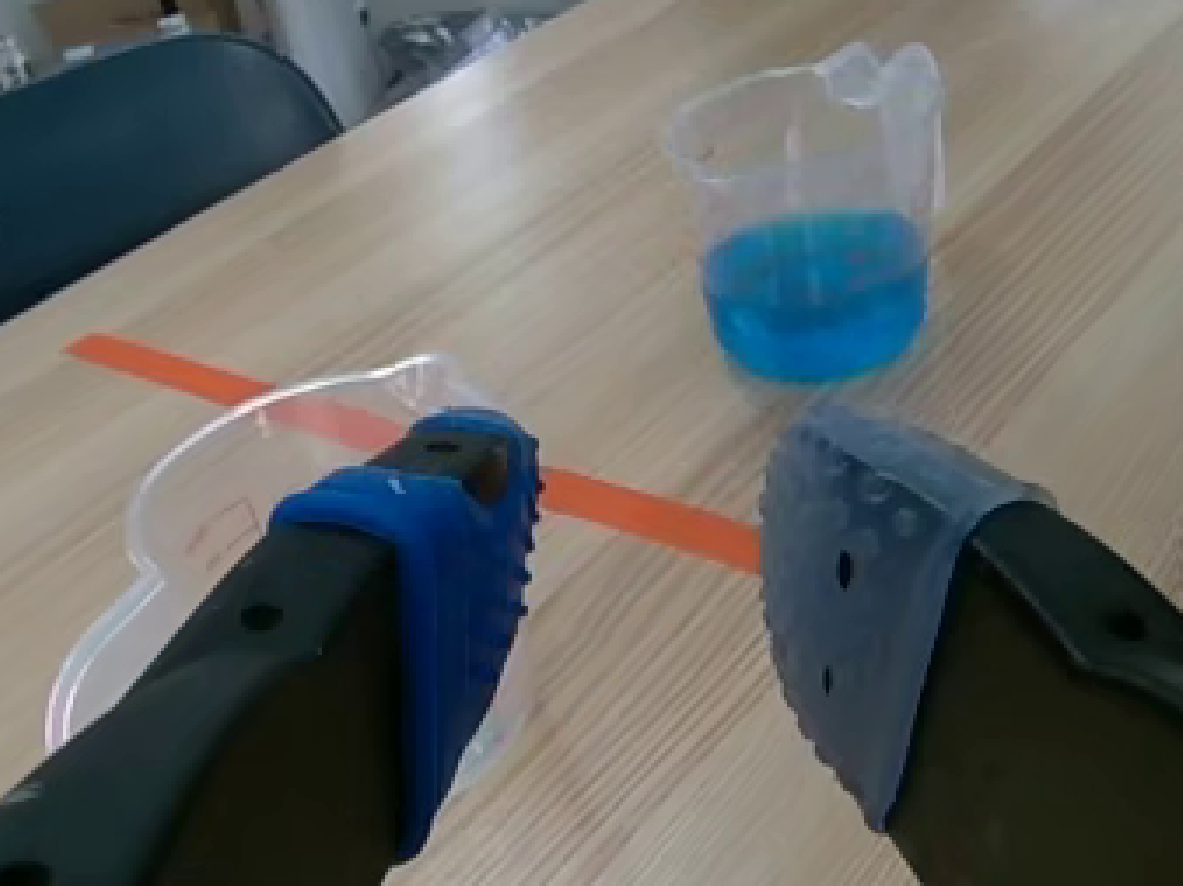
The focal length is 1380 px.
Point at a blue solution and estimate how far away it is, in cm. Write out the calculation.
Location: (813, 299)
Edge pixels: (705, 295), (925, 295)
Apparent size = 925 - 705 = 220 px
Physical size ≈ 7.5 cm
Distance = focal length · physical size / apparent size = 1380 · 7.5 / 220 = 47.0 cm
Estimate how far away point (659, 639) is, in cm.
38.6
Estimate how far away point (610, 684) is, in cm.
37.4
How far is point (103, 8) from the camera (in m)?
2.63
